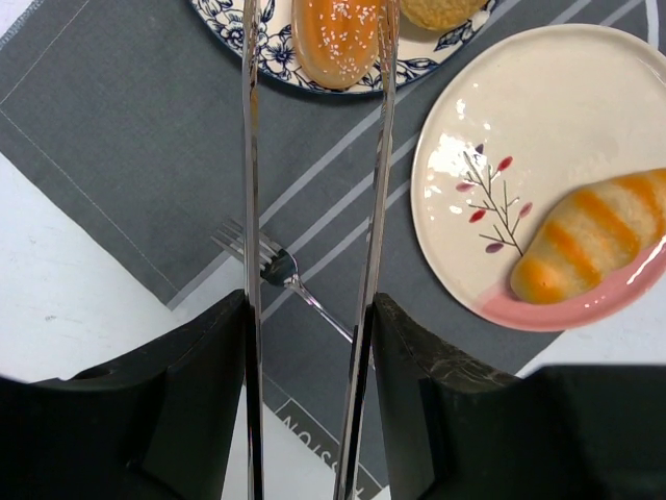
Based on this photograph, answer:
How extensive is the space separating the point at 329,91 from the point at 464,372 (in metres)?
0.218

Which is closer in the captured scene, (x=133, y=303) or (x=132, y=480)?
(x=132, y=480)

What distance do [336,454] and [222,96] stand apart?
0.904 ft

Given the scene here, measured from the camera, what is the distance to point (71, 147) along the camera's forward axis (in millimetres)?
270

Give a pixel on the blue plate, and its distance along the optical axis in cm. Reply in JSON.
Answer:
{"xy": [270, 52], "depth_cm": 25.6}

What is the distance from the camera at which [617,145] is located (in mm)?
283

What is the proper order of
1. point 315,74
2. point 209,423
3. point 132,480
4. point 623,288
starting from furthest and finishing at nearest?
point 623,288 → point 315,74 → point 209,423 → point 132,480

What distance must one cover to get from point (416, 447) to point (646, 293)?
0.333 m

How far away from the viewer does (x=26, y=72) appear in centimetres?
26.1

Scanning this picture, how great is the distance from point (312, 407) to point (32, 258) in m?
0.229

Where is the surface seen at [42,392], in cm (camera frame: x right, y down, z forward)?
(-3.0, 1.5, 4.3)

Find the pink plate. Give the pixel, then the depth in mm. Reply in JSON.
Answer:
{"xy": [541, 104], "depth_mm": 277}

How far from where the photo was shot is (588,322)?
29.9cm

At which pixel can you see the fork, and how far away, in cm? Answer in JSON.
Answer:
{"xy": [281, 272], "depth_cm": 29.2}

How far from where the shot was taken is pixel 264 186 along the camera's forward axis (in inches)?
11.01

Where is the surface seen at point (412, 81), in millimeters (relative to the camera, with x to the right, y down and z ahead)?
(55, -109, 257)

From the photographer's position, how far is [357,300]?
0.297m

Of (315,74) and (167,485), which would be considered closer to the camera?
(167,485)

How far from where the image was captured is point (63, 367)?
30.0cm

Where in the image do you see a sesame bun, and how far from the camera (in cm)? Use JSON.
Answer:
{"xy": [333, 36], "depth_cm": 22.1}

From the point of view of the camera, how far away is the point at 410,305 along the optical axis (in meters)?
0.299
